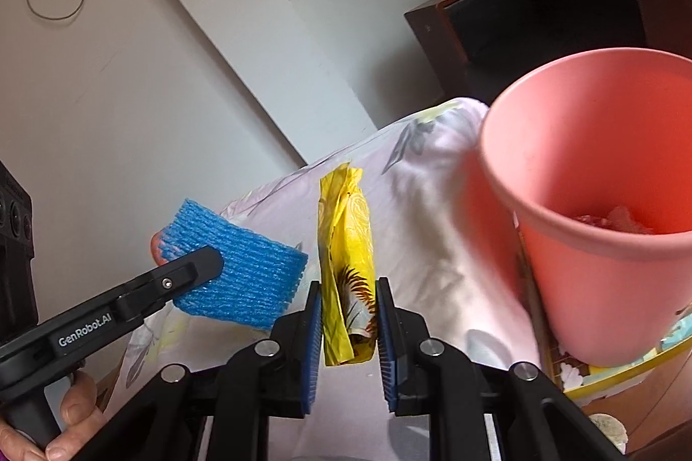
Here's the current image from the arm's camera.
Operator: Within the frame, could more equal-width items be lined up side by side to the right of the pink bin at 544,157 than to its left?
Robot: no
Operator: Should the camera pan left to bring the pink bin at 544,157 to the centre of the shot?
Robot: no
